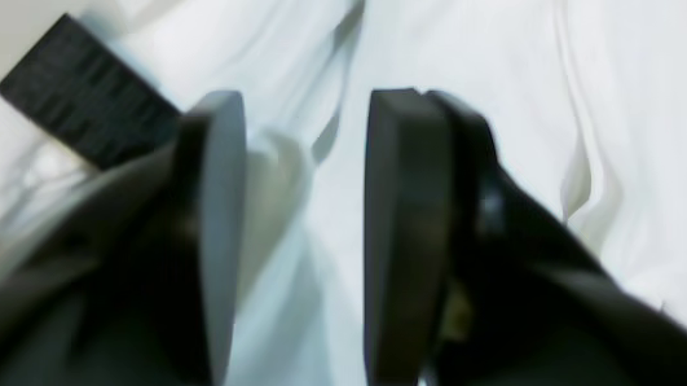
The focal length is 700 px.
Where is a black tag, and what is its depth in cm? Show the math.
Pixel: (75, 88)
Opposite edges: (59, 140), (125, 65)
Apparent size = √((125 − 59)² + (140 − 65)²) = 100 px
Real size ≈ 2.0 cm
Depth = focal length × real size ÷ apparent size = 700 × 2.0 ÷ 100 = 14.0 cm
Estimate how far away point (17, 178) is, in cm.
14.0
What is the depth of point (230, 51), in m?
0.164
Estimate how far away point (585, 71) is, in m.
0.243
